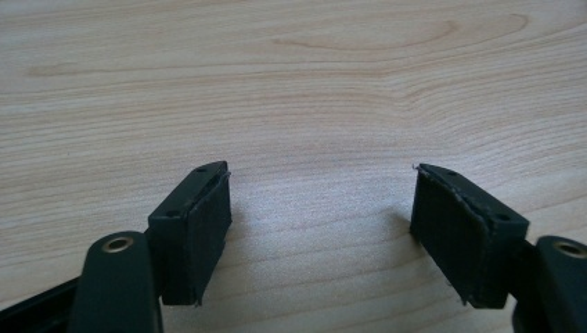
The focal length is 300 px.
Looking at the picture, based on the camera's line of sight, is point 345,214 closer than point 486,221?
No

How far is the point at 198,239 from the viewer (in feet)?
0.226

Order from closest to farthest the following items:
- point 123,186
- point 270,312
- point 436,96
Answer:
1. point 270,312
2. point 123,186
3. point 436,96

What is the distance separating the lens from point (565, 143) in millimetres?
123

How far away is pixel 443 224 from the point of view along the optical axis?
77 millimetres

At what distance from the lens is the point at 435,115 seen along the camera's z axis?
130mm

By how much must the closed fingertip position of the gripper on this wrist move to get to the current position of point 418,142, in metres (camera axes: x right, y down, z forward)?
(0.041, -0.016, 0.010)

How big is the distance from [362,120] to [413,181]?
33 millimetres

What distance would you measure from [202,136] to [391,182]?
0.077 meters

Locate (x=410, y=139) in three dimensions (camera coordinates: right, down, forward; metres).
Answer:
(0.049, -0.011, 0.123)

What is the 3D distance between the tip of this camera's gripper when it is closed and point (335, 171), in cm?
0.8

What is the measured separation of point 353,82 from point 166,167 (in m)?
0.089

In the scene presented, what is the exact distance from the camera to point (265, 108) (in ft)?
0.428

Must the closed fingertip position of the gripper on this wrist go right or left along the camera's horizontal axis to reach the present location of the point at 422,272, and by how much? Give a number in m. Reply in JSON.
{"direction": "right", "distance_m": 0.032}

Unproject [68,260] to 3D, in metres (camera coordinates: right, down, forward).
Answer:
(-0.073, 0.031, 0.097)

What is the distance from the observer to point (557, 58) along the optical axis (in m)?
0.149

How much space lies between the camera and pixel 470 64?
0.480 ft

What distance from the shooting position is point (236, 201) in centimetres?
10.9

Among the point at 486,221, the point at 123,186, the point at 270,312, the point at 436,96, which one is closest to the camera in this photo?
the point at 486,221

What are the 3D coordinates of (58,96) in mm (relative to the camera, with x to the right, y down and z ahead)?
(-104, -31, 133)

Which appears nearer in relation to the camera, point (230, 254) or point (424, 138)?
point (230, 254)

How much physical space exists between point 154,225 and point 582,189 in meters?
0.147

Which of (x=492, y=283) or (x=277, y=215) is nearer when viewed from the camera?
(x=492, y=283)

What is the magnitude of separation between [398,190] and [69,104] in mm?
143

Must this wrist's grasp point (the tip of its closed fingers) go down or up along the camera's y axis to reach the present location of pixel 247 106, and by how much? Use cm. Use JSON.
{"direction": "up", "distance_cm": 3.3}

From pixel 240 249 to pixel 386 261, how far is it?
49mm

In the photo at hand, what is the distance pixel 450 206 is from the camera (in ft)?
0.242
